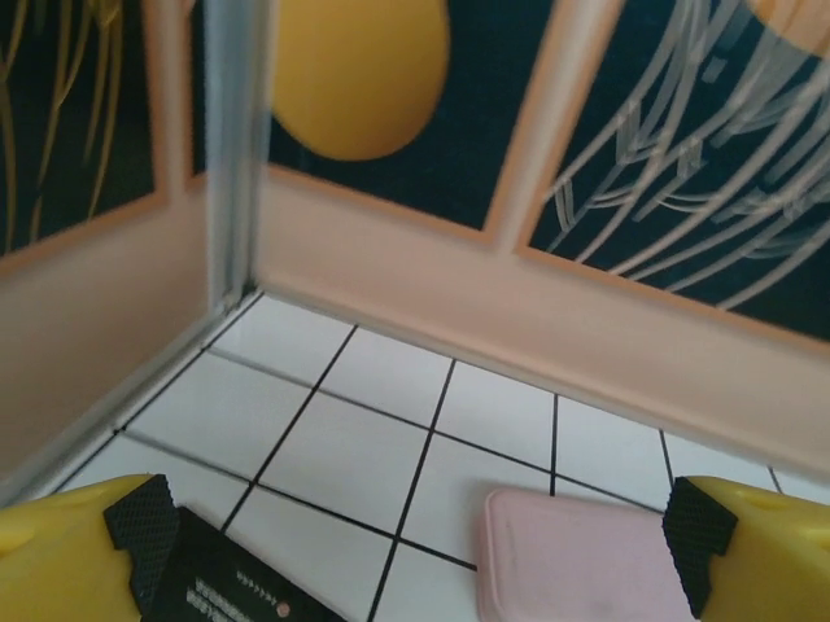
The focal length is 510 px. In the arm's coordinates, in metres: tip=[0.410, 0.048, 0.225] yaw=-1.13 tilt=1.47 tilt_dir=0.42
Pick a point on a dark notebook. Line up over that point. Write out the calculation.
Dark notebook: pixel (221, 583)
Spot straight below the gripper: below the image
Error right in the image ≈ -0.057 m
Error up in the image ≈ 0.087 m
Image right, in the arm's axes = (cos(yaw), sin(yaw)) = (cos(-1.13), sin(-1.13)) = (0.427, -0.904)
Image up, in the arm's axes = (-sin(yaw), cos(yaw)) = (0.904, 0.427)
Move = error right × image right + error up × image up = -0.057 × (0.427, -0.904) + 0.087 × (0.904, 0.427) = (0.054, 0.089) m
New position = tip + move = (0.410, 0.048) + (0.054, 0.089) = (0.464, 0.137) m
Length of the move = √(0.054² + 0.089²) = 0.104 m
Lined up already (within 0.02 m)? 0.104 ≥ 0.02, so no
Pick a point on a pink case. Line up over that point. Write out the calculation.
Pink case: pixel (584, 557)
Spot straight below the gripper: below the image
Error right in the image ≈ 0.148 m
Error up in the image ≈ 0.122 m
Image right, in the arm's axes = (cos(yaw), sin(yaw)) = (cos(-1.13), sin(-1.13)) = (0.427, -0.904)
Image up, in the arm's axes = (-sin(yaw), cos(yaw)) = (0.904, 0.427)
Move = error right × image right + error up × image up = 0.148 × (0.427, -0.904) + 0.122 × (0.904, 0.427) = (0.173, -0.082) m
New position = tip + move = (0.410, 0.048) + (0.173, -0.082) = (0.583, -0.034) m
Length of the move = √(0.173² + (-0.082)²) = 0.191 m
Lined up already (within 0.02 m)? 0.191 ≥ 0.02, so no
